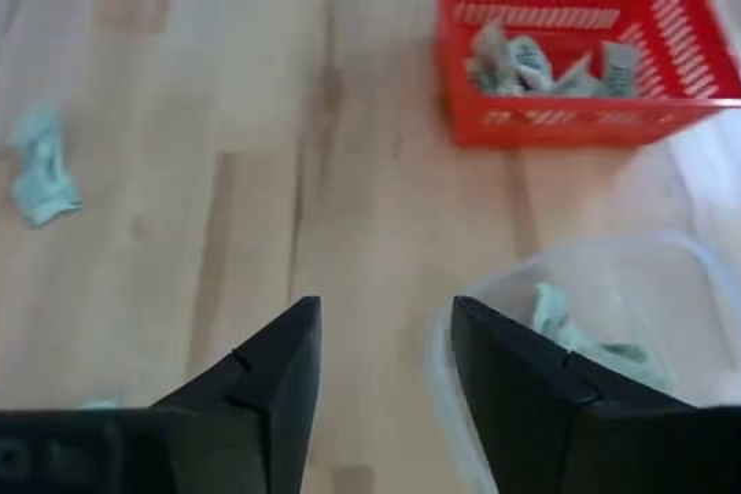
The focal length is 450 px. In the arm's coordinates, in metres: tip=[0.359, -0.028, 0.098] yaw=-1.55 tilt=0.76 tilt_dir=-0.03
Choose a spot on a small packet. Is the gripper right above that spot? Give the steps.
Small packet: pixel (620, 54)
Going straight down, the gripper lands at: (363, 375)
Offset right in the picture ≈ 0.158 m
Offset up in the picture ≈ 0.191 m
Picture right, in the arm's axes = (cos(yaw), sin(yaw)) = (cos(-1.55), sin(-1.55)) = (0.021, -1.000)
Picture up, in the arm's axes = (-sin(yaw), cos(yaw)) = (1.000, 0.021)
Move = offset right × picture right + offset up × picture up = 0.158 × (0.021, -1.000) + 0.191 × (1.000, 0.021) = (0.194, -0.154) m
Target = tip + move = (0.359, -0.028) + (0.194, -0.154) = (0.553, -0.182) m
Length of the move = √(0.194² + (-0.154)²) = 0.248 m
Lined up (within 0.02 m)? 0.248 ≥ 0.02, so no
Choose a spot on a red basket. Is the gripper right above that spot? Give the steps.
Red basket: pixel (693, 83)
Going straight down, the gripper lands at: (363, 375)
Offset right in the picture ≈ 0.181 m
Offset up in the picture ≈ 0.154 m
Picture right, in the arm's axes = (cos(yaw), sin(yaw)) = (cos(-1.55), sin(-1.55)) = (0.021, -1.000)
Picture up, in the arm's axes = (-sin(yaw), cos(yaw)) = (1.000, 0.021)
Move = offset right × picture right + offset up × picture up = 0.181 × (0.021, -1.000) + 0.154 × (1.000, 0.021) = (0.158, -0.178) m
Target = tip + move = (0.359, -0.028) + (0.158, -0.178) = (0.517, -0.206) m
Length of the move = √(0.158² + (-0.178)²) = 0.238 m
Lined up (within 0.02 m)? 0.238 ≥ 0.02, so no
